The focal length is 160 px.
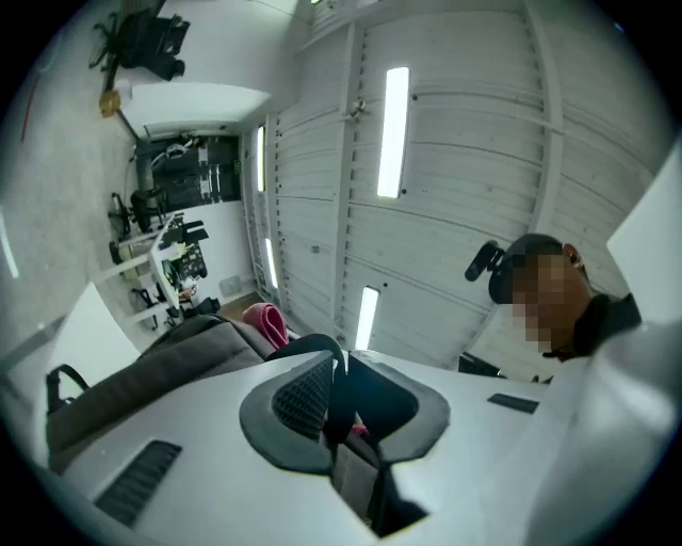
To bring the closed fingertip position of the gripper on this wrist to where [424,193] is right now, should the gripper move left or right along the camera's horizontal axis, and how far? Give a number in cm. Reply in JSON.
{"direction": "right", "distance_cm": 84.1}

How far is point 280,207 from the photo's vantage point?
10.904 feet

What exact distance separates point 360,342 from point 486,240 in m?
2.086

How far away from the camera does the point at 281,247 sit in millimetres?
3829

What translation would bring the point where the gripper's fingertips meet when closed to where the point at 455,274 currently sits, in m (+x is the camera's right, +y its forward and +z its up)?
(1.202, 1.418, 0.043)

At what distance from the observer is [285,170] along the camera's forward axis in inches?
111.64

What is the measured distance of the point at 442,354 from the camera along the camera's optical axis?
1.907 m

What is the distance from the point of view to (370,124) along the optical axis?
1.516 metres

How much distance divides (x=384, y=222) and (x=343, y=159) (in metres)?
0.938

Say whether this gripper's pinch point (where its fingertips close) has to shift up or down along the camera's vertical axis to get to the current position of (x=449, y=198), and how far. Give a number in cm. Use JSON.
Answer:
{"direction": "up", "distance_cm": 78.5}

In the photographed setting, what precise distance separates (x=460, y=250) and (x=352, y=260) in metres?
1.480

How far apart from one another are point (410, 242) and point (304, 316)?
345.7cm

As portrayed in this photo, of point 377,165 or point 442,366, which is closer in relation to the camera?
point 377,165

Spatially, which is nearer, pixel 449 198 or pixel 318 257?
pixel 449 198

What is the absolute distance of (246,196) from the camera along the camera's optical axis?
12.448ft

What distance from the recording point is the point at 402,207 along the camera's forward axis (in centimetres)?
168.1

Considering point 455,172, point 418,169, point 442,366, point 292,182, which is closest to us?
point 455,172

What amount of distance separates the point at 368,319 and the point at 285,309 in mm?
3325

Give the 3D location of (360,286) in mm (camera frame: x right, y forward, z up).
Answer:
(287, 2522, -200)

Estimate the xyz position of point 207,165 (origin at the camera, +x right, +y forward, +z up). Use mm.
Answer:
(-3619, 3085, 2893)

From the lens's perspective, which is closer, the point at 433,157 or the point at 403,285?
the point at 433,157

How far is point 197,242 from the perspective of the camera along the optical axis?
1349 mm

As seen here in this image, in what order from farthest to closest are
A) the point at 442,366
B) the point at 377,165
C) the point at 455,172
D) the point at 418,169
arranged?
the point at 442,366
the point at 377,165
the point at 418,169
the point at 455,172

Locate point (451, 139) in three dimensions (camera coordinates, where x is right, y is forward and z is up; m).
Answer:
(1.025, 1.085, 1.271)

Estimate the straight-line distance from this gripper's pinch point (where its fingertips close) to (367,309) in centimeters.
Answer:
197.6

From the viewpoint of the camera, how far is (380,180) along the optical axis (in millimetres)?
1307

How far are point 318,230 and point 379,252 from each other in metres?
1.230
